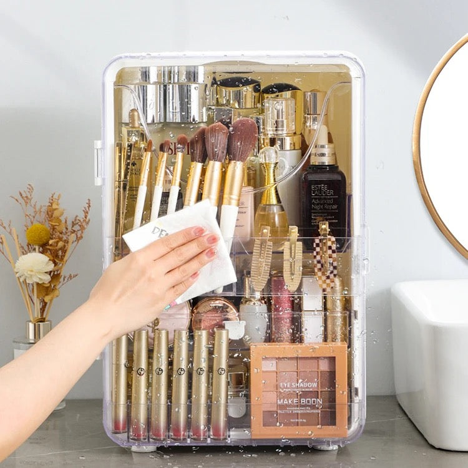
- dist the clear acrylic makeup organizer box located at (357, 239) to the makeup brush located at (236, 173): 13.6 centimetres
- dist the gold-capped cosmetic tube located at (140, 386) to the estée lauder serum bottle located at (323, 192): 26.5 centimetres
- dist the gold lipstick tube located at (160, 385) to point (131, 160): 22.7 centimetres
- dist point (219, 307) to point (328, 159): 18.5 centimetres
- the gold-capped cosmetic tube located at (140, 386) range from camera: 98.9 centimetres
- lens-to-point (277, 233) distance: 100.8 centimetres
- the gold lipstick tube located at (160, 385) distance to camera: 98.7 centimetres
